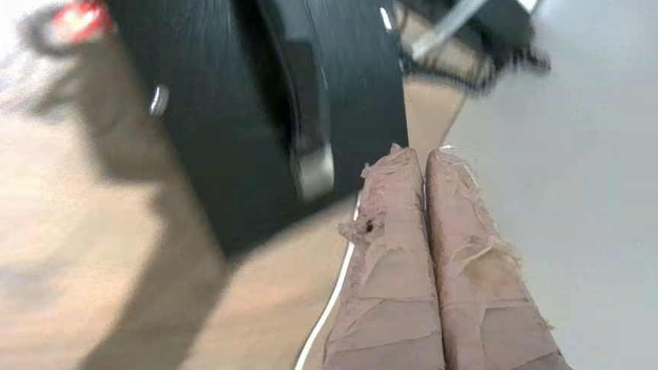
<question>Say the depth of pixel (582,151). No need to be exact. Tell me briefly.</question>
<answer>Close to 47 centimeters.</answer>
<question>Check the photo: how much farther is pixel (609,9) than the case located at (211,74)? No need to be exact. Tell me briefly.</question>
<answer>by 17 centimeters</answer>
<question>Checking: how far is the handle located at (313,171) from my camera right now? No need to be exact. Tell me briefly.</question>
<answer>The camera is 35 centimeters from the handle located at (313,171).</answer>
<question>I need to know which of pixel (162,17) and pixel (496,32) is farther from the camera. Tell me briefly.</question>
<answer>I'd go with pixel (496,32).</answer>
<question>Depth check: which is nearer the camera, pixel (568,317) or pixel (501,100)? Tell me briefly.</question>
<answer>Going with pixel (568,317).</answer>
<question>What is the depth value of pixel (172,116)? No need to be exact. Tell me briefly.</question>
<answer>Looks like 30 centimeters.</answer>
